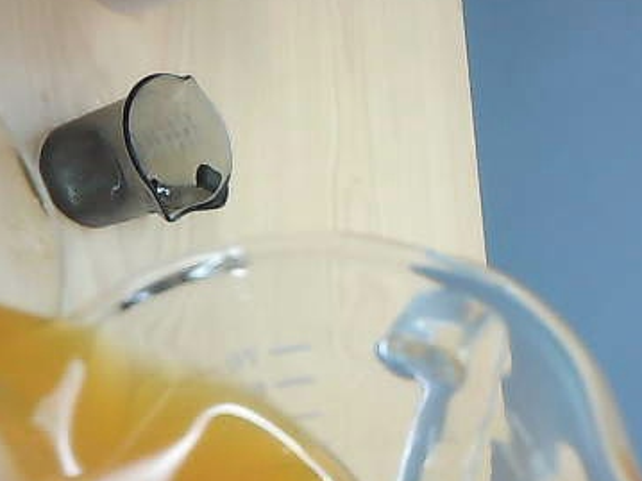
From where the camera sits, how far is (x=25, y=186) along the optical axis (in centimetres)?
36.3

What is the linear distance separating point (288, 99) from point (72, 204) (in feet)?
0.628

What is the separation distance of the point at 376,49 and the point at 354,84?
52mm

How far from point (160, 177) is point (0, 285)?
3.50 inches

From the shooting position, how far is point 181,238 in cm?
42.7

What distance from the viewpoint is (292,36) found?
53.6 centimetres

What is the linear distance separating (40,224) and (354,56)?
29.8 cm

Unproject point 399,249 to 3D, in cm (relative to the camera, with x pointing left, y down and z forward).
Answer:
(-5.3, 0.6, 55.1)

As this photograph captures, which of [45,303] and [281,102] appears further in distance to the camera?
[281,102]

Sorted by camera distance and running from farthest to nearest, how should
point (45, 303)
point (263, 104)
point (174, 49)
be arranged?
point (263, 104), point (174, 49), point (45, 303)

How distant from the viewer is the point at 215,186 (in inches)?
14.94

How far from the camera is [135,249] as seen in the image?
0.402 meters

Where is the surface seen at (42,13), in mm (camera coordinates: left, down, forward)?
(125, -103, 387)

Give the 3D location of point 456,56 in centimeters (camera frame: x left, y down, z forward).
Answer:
(-12.3, -16.7, 73.0)

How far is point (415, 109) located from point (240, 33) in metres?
0.201

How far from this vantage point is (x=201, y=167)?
0.383 m

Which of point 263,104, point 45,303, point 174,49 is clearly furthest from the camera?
point 263,104

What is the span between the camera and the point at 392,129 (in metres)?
0.615

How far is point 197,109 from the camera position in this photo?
374 mm

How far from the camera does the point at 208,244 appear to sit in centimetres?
44.0

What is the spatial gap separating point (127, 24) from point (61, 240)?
123 mm

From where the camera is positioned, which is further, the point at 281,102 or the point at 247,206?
the point at 281,102

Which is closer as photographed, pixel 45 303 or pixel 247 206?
pixel 45 303
